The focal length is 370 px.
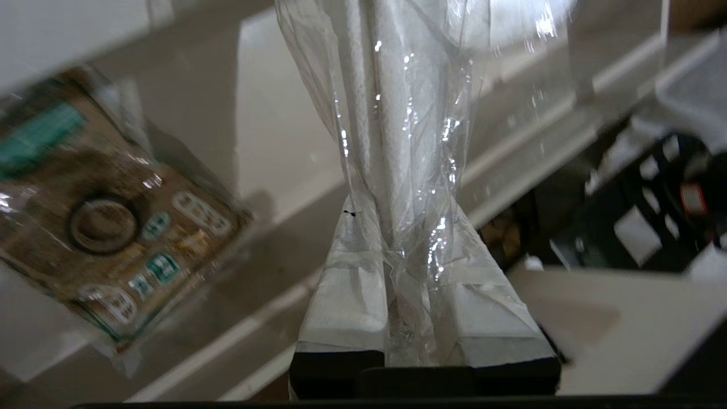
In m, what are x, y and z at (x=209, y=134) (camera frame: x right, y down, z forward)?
(-0.187, -0.092, 0.459)

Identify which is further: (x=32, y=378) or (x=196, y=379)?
(x=32, y=378)

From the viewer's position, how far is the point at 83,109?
14.57 inches

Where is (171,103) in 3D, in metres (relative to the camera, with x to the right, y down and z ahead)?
(-0.219, -0.122, 0.429)

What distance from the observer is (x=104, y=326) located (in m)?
0.425

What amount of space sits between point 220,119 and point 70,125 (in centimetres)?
15.0

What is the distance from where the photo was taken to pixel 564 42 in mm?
624

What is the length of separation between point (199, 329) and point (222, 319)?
0.028m

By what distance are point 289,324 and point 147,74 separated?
0.312m

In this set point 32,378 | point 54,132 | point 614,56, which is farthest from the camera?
point 614,56

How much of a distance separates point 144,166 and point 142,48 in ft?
0.419

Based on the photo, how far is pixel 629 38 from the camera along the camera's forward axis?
584mm

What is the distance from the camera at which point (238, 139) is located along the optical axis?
0.476 m

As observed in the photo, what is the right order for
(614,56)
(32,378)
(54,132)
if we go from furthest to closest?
(614,56)
(32,378)
(54,132)

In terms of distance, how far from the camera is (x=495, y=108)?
0.564m

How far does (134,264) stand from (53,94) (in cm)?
18.9

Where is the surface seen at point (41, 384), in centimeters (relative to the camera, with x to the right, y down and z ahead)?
(-37.5, 20.6, 43.5)

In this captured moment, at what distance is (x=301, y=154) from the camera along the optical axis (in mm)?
521

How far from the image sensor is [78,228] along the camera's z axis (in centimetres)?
37.7

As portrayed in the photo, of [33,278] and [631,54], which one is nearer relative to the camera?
[33,278]

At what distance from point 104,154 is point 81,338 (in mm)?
246

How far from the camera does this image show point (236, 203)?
19.69 inches

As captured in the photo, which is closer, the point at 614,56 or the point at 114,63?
the point at 114,63
